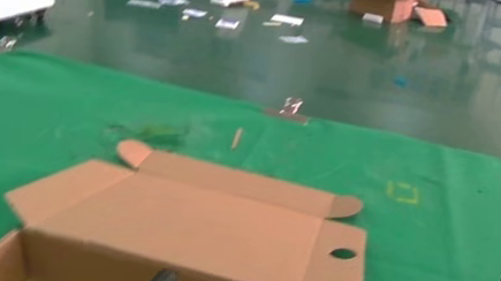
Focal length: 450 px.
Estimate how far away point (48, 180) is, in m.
0.444
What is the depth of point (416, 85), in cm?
312.6
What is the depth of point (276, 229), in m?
0.450
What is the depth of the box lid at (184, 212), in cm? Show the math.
Actual size: about 32.0 cm
Endpoints: (49, 177), (363, 259)
Apparent size = sqrt((363 - 49)^2 + (259 - 177)^2) = 325 px
Distance = focal length * actual size / apparent size = 450 * 32.0 / 325 = 44.3 cm
